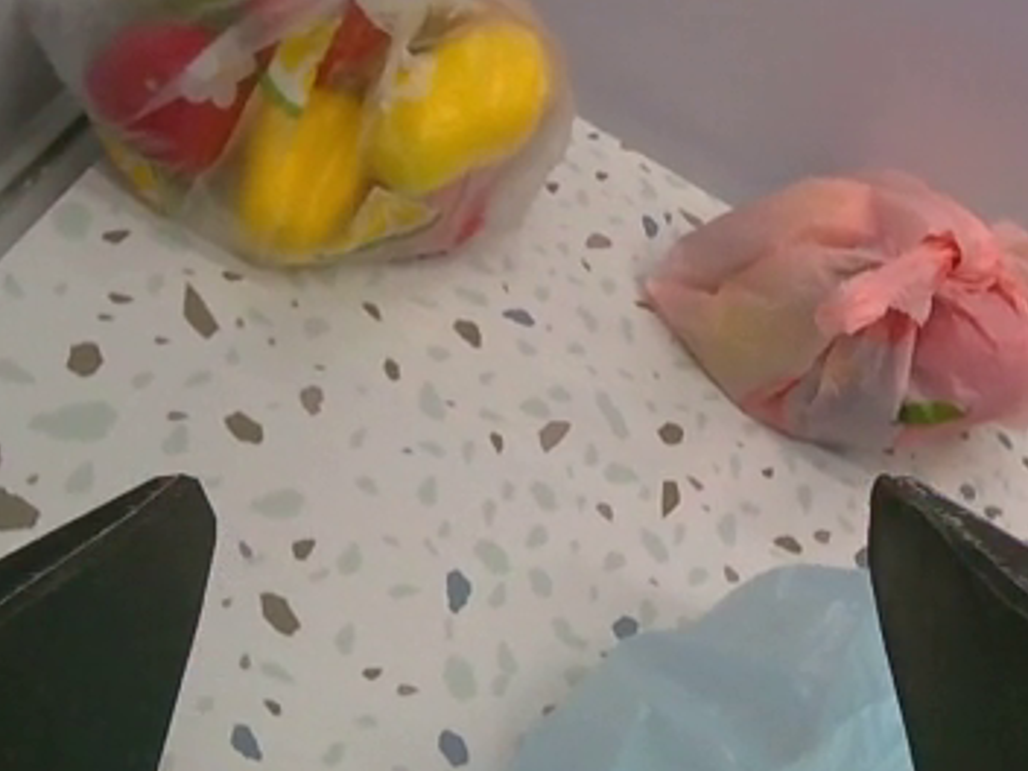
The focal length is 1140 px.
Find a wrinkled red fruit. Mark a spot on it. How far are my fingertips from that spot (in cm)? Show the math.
Where the fingertips would meet: pixel (534, 504), depth ≈ 14.8 cm
Wrinkled red fruit: pixel (185, 132), depth ≈ 53.9 cm
Ahead = object depth − fingertip depth = 53.9 − 14.8 = 39.1 cm
Right of the fingertips ≈ -18.7 cm
Down from the fingertips ≈ -11.1 cm
Distance = √(ahead² + right² + down²) = √(39.1² + (-18.7)² + (-11.1)²) = 44.7 cm
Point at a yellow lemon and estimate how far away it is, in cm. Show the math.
Location: (465, 103)
Edge pixels: (431, 53), (484, 164)
Size in pixels = √((484 − 431)² + (164 − 53)²) = 123 px
Real size ≈ 6.1 cm
Depth = focal length × real size / size in pixels = 1140 × 6.1 / 123 = 56.5 cm
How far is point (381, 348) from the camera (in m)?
0.591
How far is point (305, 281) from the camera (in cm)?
59.4
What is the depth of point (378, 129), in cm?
55.9
